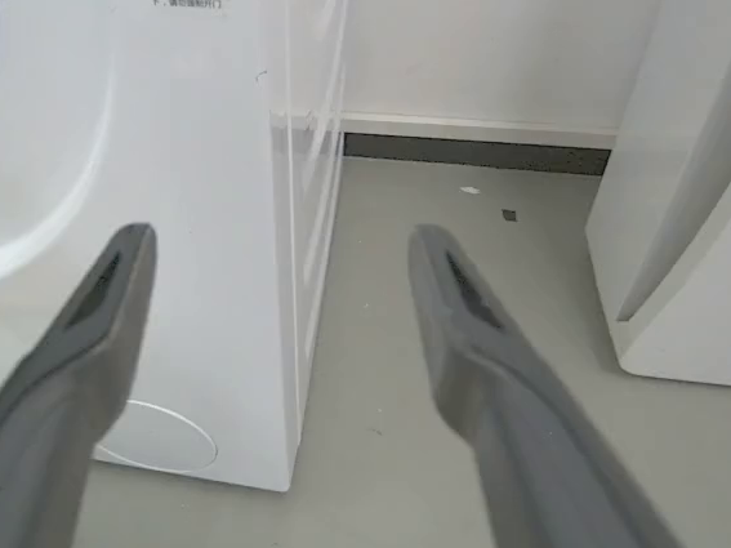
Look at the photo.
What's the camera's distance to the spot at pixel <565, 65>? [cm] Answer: 78.2
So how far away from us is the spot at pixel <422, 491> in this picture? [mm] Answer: 590
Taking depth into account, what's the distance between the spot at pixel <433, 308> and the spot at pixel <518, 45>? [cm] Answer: 74.6
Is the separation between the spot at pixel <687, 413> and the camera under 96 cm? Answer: yes
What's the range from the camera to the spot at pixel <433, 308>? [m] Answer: 0.099
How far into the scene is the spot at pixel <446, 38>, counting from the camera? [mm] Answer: 768
